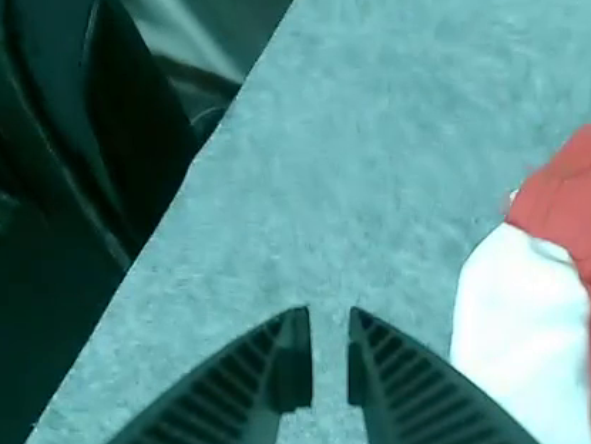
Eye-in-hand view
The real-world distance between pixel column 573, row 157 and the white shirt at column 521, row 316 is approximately 91mm.
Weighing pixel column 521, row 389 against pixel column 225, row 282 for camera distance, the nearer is pixel column 521, row 389.
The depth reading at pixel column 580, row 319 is 262mm.
